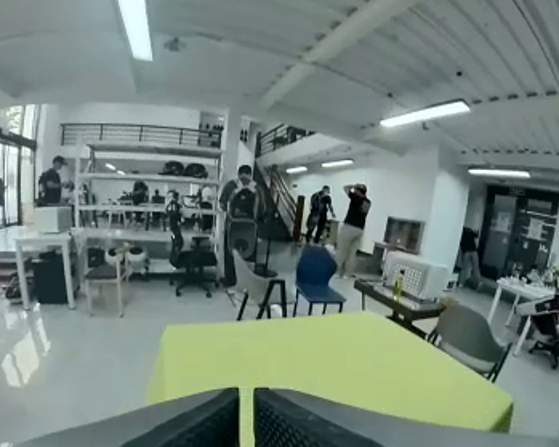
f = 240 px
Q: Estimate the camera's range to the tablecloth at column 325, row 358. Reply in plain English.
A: Roughly 0.66 meters from the viewpoint.
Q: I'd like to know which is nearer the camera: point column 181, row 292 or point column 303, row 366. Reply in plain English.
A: That would be point column 303, row 366.
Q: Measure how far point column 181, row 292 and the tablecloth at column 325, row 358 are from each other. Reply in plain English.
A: Best guess: 3.08 meters.
